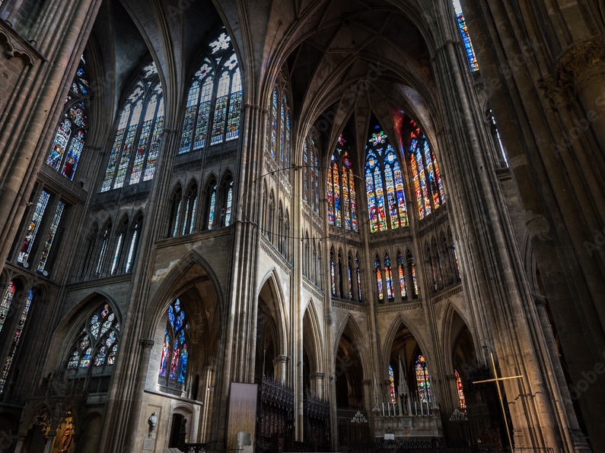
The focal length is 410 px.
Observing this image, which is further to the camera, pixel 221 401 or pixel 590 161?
pixel 221 401

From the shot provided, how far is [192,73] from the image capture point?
69.5ft

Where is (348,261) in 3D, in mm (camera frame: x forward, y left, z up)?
(24176, -2678, -2015)

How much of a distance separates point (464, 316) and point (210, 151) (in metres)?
13.8

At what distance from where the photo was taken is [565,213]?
4900 mm

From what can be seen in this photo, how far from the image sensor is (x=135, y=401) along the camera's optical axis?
13964 millimetres

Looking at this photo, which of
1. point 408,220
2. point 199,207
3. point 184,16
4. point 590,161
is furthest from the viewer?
point 408,220

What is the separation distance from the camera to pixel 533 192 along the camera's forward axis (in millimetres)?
5597

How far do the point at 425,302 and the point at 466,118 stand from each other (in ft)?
36.6

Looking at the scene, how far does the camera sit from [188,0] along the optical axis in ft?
66.8

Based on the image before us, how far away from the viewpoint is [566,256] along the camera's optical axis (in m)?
4.79

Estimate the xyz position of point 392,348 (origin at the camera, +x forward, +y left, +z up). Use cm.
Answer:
(2518, -540, -738)

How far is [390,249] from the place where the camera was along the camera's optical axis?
24.1 m

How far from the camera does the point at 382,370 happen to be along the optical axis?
21.2 metres

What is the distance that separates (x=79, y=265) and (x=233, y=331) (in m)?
9.25

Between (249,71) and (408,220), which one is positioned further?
(408,220)

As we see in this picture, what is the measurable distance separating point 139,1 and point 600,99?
21.4 meters

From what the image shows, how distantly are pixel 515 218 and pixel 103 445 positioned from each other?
48.5ft

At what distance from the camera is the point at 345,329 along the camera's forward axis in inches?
911

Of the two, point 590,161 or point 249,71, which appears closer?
point 590,161

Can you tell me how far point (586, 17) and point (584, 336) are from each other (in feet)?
13.6

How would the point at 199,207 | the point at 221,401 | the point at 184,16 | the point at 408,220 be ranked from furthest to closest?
the point at 408,220
the point at 184,16
the point at 199,207
the point at 221,401

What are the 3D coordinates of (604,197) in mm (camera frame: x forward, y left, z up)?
(4619, -3284, 310)
